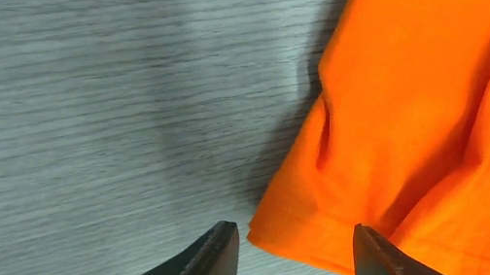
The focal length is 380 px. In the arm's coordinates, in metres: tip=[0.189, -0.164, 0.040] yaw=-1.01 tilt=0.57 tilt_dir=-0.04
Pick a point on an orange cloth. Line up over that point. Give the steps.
Orange cloth: at (468, 61)
Spot straight below the gripper: (280, 211)
Error right in the image: about 0.090 m
Error up in the image: about 0.059 m
Image right, in the arm's axes = (cos(yaw), sin(yaw)) = (cos(-1.01), sin(-1.01)) = (0.532, -0.847)
Image up, in the arm's axes = (-sin(yaw), cos(yaw)) = (0.847, 0.532)
Move = error right * image right + error up * image up = 0.090 * (0.532, -0.847) + 0.059 * (0.847, 0.532) = (0.098, -0.045) m
Goal = tip + move = (0.189, -0.164) + (0.098, -0.045) = (0.287, -0.209) m
Distance to move = sqrt(0.098^2 + (-0.045)^2) = 0.108 m
Lined up to begin with (within 0.02 m)? 0.108 >= 0.02, so no
